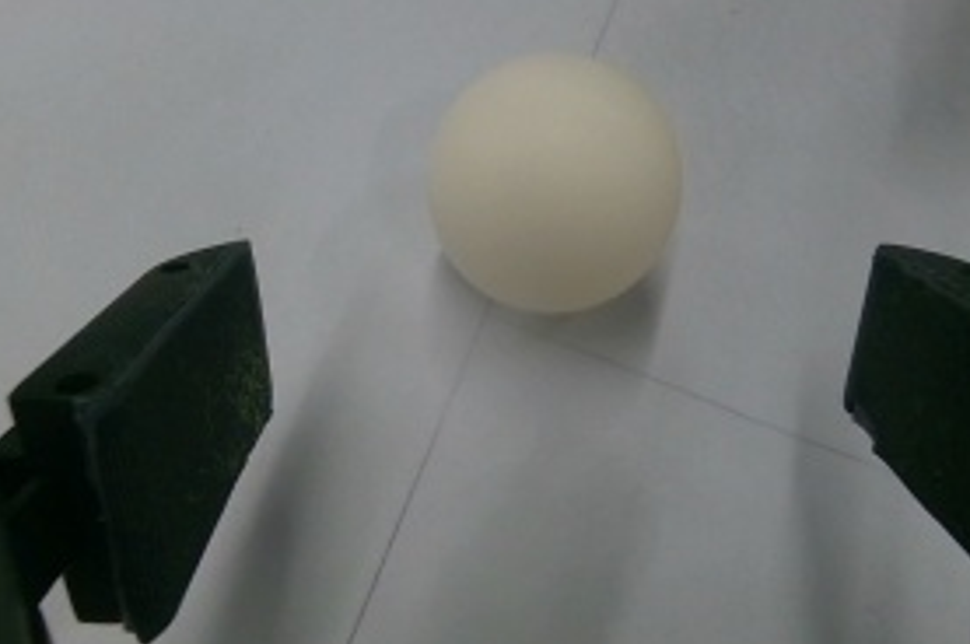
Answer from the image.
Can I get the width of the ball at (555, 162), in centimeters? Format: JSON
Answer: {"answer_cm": 3.6}
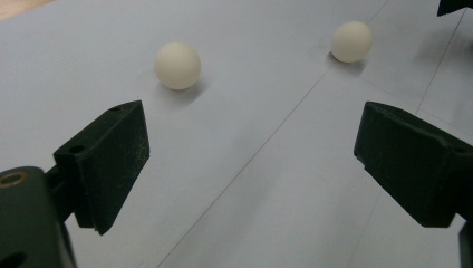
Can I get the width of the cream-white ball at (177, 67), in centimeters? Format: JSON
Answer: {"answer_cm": 3.7}
